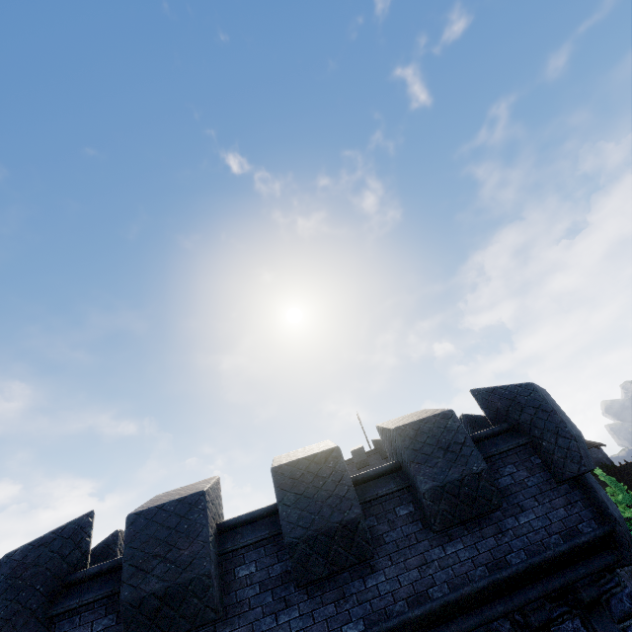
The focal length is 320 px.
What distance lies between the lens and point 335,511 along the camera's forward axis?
543cm

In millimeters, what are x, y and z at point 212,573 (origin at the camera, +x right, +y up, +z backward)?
(-1633, -4070, -5000)

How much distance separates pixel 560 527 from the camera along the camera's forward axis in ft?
18.5

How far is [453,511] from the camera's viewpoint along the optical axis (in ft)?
18.3

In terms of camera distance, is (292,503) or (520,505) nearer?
(292,503)

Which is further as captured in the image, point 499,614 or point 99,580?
point 99,580

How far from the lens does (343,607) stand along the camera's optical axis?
5.05 metres

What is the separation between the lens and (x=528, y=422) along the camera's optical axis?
21.8ft

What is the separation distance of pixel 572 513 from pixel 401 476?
3070 millimetres

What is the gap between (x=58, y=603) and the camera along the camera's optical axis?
5125 millimetres

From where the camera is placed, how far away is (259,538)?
5574mm

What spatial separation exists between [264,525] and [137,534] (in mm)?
2099

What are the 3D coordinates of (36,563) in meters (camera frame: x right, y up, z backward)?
(-4.69, -4.14, -5.29)

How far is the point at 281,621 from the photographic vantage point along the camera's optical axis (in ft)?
16.3

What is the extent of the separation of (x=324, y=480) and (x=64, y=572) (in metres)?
4.71

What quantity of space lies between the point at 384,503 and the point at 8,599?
619cm

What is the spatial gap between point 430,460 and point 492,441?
1.70 meters

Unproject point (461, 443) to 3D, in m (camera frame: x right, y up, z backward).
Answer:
(2.81, -2.47, -6.10)

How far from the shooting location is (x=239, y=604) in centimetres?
511

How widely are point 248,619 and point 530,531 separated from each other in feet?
16.5

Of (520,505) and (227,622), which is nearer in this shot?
(227,622)
